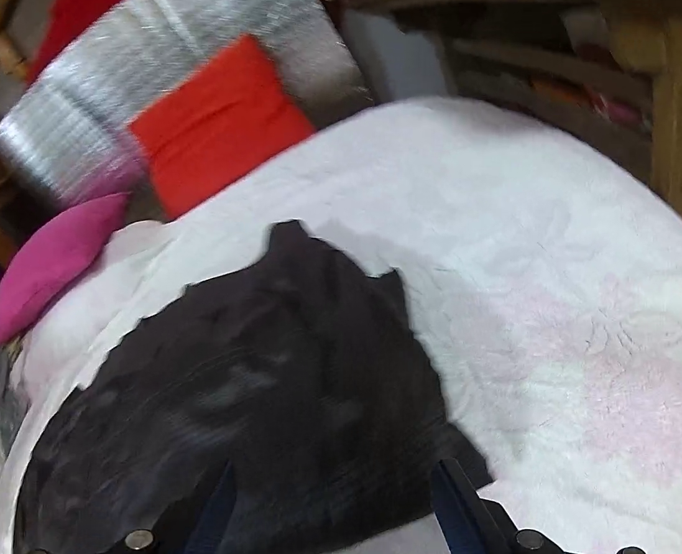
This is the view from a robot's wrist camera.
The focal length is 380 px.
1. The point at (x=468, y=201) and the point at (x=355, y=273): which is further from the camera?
Farther: the point at (x=468, y=201)
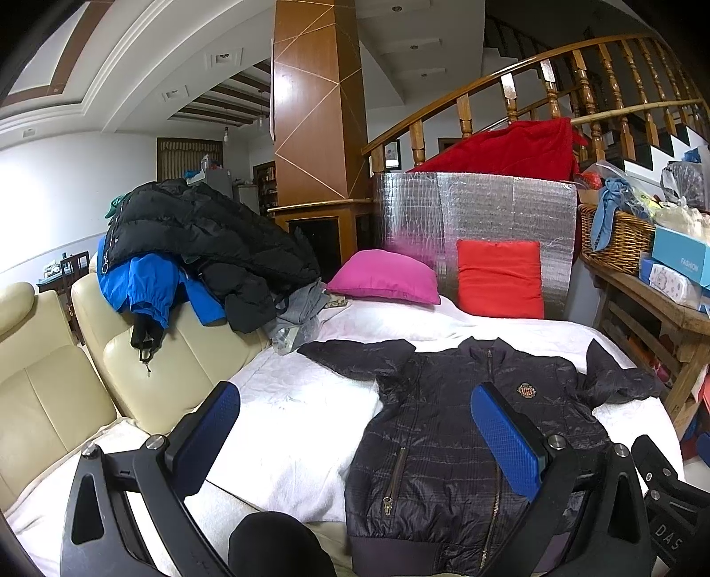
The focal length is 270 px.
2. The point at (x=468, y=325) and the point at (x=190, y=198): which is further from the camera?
Farther: the point at (x=468, y=325)
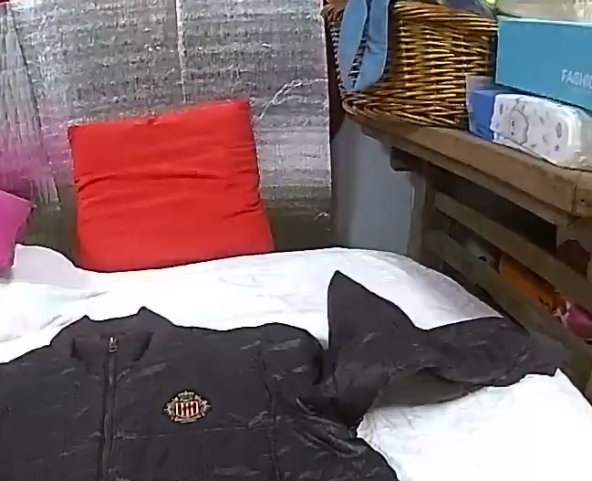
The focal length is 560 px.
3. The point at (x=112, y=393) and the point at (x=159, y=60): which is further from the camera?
Farther: the point at (x=159, y=60)
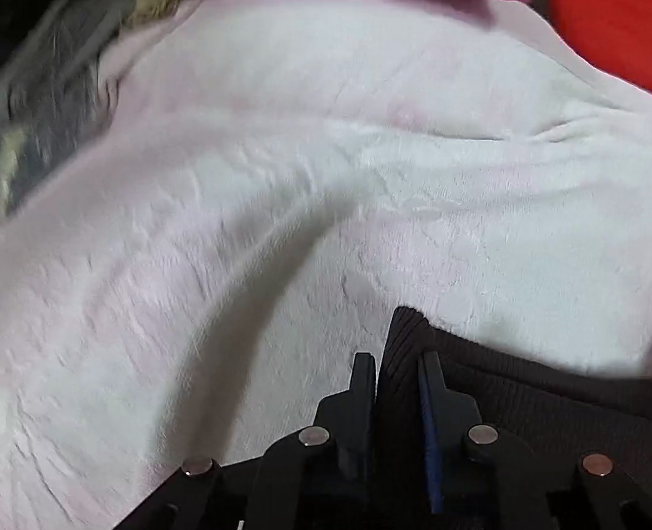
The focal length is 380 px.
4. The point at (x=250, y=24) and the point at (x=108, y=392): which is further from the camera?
Farther: the point at (x=250, y=24)
